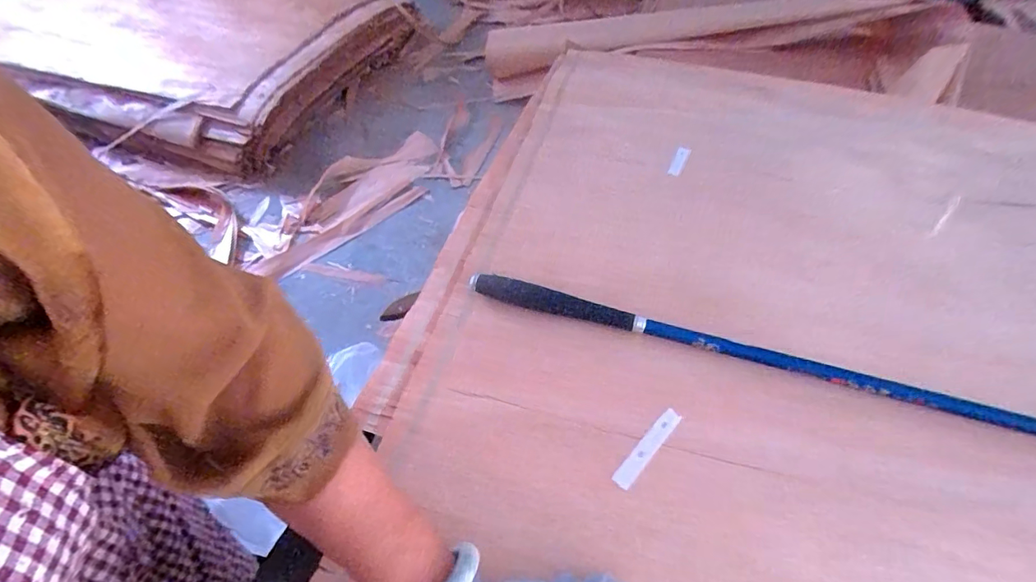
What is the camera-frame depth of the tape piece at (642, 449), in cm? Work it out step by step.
Edges: (676, 411), (617, 486)
True size across the line of sight ≈ 7.4 cm
Size in the image = √((676 - 617)² + (486 - 411)²) = 95 px
Focal length ≈ 480 px
Distance = focal length × true size / size in the image = 480 × 7.4 / 95 = 37.4 cm
